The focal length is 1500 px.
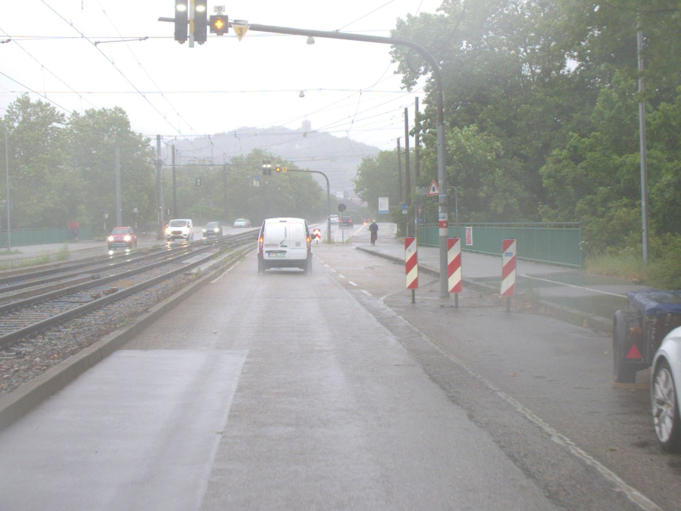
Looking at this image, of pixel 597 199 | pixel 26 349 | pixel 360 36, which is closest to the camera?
pixel 26 349

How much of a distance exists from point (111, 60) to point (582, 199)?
69.2 ft

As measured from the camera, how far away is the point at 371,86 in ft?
90.5

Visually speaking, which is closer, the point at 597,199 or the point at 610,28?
the point at 610,28

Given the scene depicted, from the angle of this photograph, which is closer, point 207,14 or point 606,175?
point 207,14

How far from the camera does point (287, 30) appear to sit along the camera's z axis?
31.1 meters

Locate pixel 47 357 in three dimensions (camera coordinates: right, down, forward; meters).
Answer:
(-3.23, 1.11, 16.39)

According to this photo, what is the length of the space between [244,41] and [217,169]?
2718mm

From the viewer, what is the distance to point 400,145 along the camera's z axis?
2724 cm

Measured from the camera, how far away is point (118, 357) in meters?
16.5

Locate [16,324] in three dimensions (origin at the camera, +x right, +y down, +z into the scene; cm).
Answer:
(-500, 106, 2298)

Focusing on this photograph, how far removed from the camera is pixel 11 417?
10.9m

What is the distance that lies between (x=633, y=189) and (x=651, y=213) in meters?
3.16

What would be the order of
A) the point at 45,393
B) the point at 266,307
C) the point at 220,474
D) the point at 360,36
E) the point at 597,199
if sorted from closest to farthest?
the point at 220,474 → the point at 45,393 → the point at 266,307 → the point at 360,36 → the point at 597,199

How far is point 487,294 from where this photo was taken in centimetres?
3173

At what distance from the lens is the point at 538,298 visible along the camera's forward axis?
2889cm

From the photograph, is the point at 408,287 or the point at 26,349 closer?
the point at 26,349

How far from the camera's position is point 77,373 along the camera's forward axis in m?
14.1

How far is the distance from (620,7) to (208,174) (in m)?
9.09

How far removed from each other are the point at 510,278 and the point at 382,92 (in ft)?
13.7

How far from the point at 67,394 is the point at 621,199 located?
34420 mm

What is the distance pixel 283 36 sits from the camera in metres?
31.2

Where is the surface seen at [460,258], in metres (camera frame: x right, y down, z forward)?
(2.21, 0.06, 27.60)
